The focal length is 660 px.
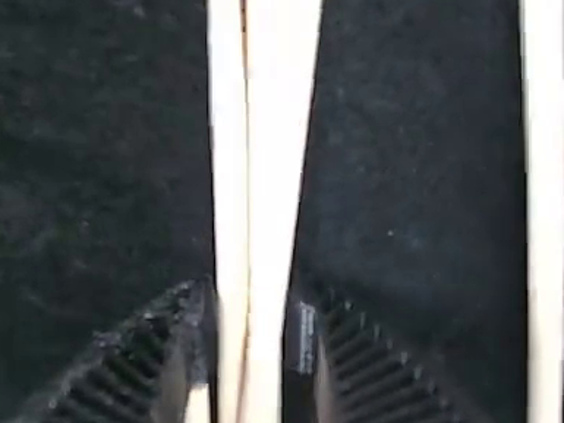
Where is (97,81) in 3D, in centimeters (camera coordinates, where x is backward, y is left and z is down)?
(-10.6, 2.9, -2.1)

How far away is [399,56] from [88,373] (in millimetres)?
69

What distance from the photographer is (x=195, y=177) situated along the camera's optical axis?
0.368ft

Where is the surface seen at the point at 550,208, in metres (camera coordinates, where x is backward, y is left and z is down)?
(-0.117, -0.046, -0.001)

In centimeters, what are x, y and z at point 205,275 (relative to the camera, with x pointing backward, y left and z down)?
(-11.7, 1.3, 1.1)

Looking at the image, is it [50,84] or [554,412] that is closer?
[50,84]

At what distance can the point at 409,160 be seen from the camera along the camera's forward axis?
114mm

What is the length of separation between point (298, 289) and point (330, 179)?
2.0 cm

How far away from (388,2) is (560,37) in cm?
2.9

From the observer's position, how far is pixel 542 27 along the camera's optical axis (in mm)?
108

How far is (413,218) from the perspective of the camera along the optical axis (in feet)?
0.385

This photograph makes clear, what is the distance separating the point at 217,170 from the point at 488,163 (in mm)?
47

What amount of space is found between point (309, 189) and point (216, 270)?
0.022 metres

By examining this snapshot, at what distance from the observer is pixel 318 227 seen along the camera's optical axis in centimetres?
11.6

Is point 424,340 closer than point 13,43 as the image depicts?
No

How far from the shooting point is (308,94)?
109mm

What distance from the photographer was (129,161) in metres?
0.110

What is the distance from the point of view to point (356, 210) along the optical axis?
0.116 metres

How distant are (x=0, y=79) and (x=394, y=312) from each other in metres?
0.078

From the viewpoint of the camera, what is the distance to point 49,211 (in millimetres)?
112

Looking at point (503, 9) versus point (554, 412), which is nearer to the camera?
point (503, 9)
